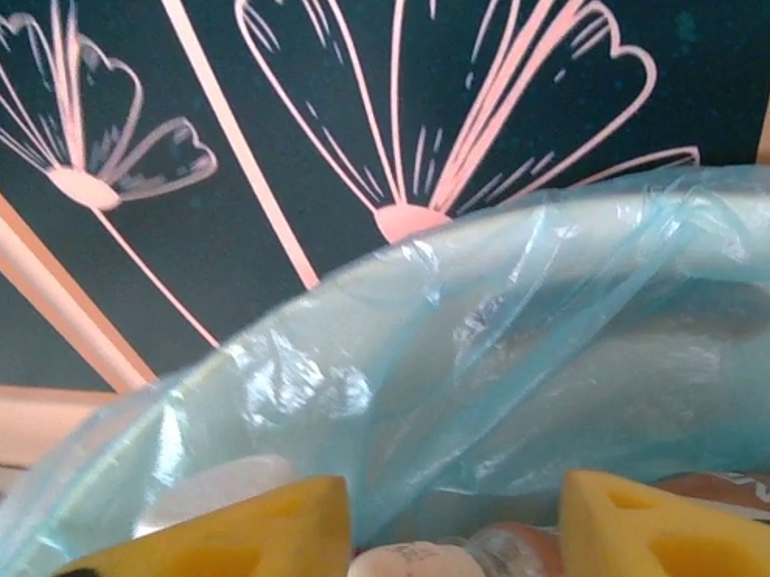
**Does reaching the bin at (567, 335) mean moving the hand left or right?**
That's right.

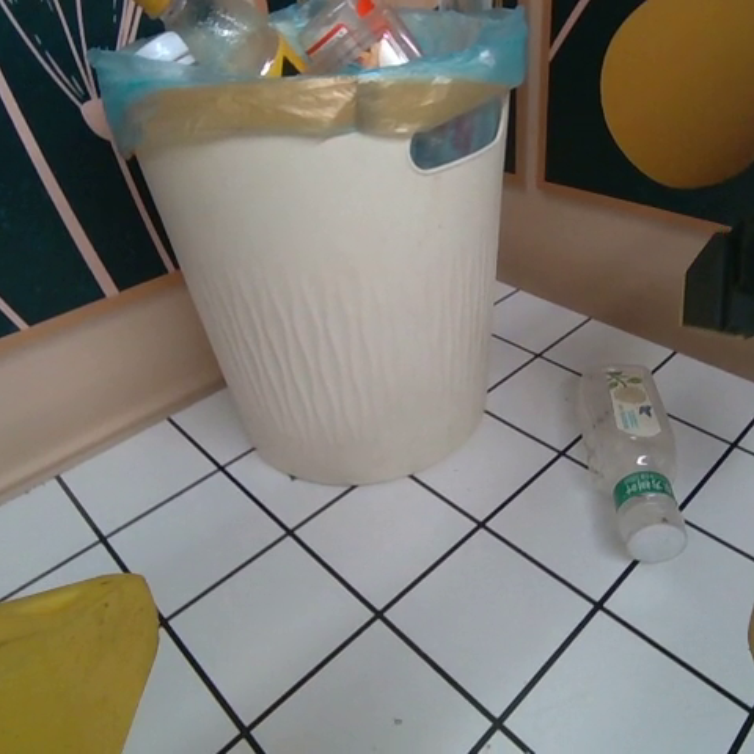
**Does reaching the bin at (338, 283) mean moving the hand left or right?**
That's left.

